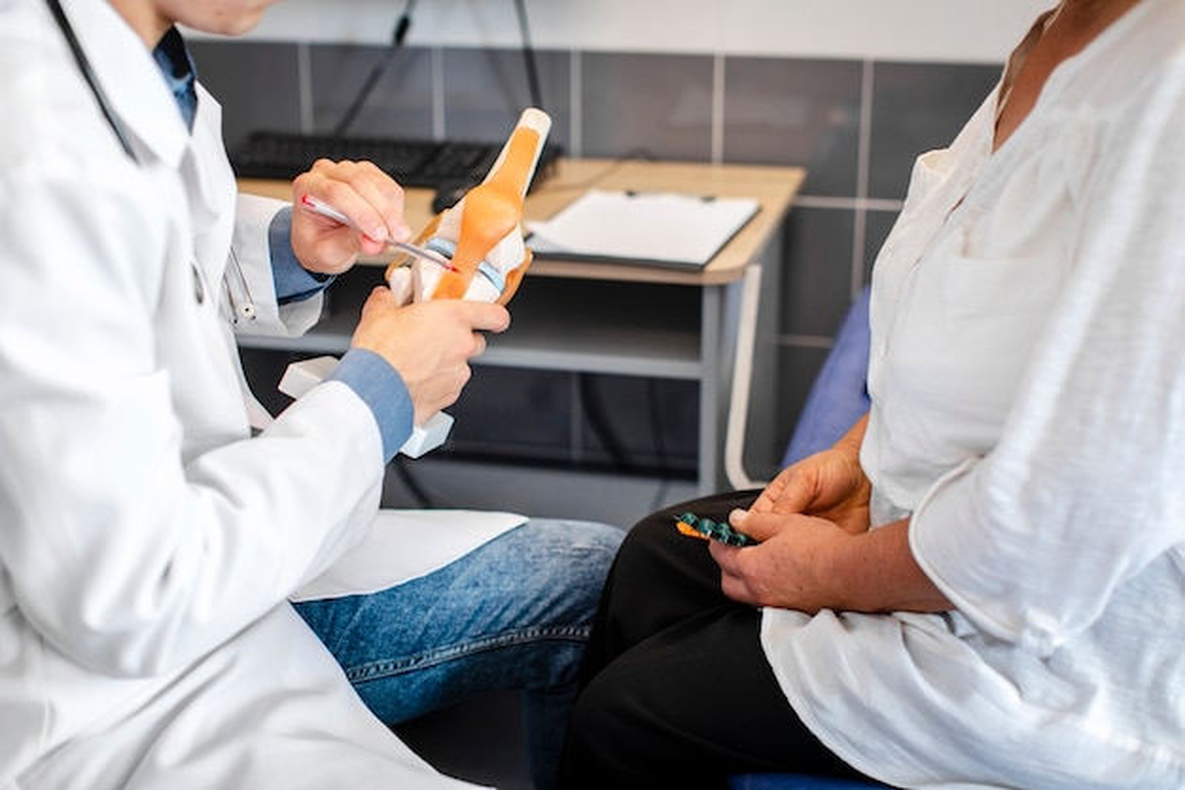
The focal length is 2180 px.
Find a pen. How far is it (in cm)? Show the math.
Location: (385, 239)
Edges: (301, 199), (455, 268)
Size in the image = √((455 − 301)² + (268 − 199)²) = 169 px
Actual size ≈ 13.7 cm
Distance = focal length × actual size ÷ size in the image = 2180 × 13.7 ÷ 169 = 176.7 cm
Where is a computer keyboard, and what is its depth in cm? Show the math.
Location: (375, 150)
Edges: (231, 154), (549, 161)
Size in the image = √((549 − 231)² + (161 − 154)²) = 318 px
Actual size ≈ 40.9 cm
Distance = focal length × actual size ÷ size in the image = 2180 × 40.9 ÷ 318 = 280.4 cm
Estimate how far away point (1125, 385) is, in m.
1.504
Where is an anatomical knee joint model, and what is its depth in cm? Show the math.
Location: (462, 256)
Edges: (296, 396), (549, 120)
Size in the image = √((549 − 296)² + (396 − 120)²) = 374 px
Actual size ≈ 30.0 cm
Distance = focal length × actual size ÷ size in the image = 2180 × 30.0 ÷ 374 = 174.9 cm
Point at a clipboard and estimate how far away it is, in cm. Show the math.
Location: (642, 228)
Edges: (529, 235), (756, 213)
Size in the image = √((756 − 529)² + (235 − 213)²) = 228 px
Actual size ≈ 26.8 cm
Distance = focal length × actual size ÷ size in the image = 2180 × 26.8 ÷ 228 = 256.2 cm
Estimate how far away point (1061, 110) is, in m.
1.569
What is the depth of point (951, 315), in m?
1.628
